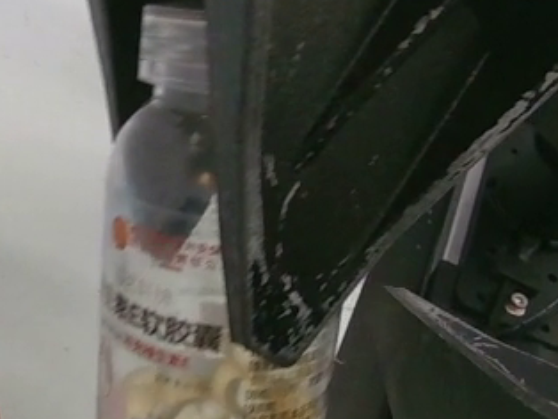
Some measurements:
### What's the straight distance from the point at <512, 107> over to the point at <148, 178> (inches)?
2.5

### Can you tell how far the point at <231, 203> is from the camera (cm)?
11.0

